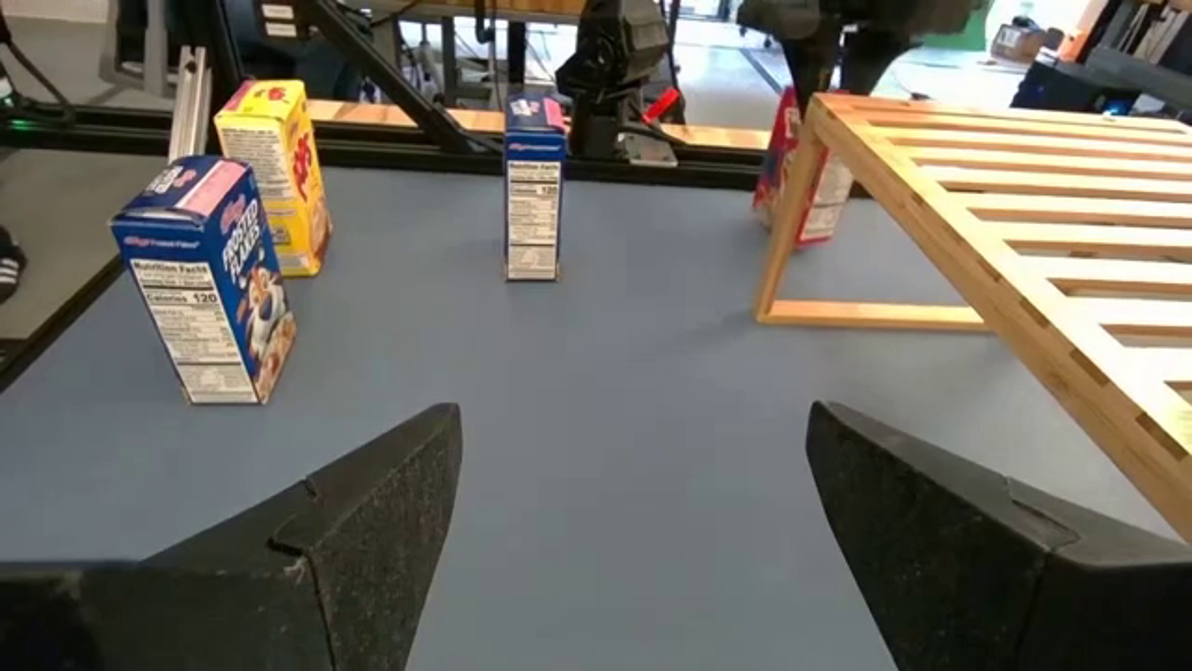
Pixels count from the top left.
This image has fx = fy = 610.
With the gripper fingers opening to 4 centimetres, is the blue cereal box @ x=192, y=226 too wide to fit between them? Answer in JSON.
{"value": true}
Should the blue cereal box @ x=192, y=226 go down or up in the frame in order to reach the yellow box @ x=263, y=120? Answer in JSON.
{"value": "up"}
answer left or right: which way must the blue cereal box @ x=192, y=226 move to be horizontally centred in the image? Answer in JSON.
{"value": "right"}
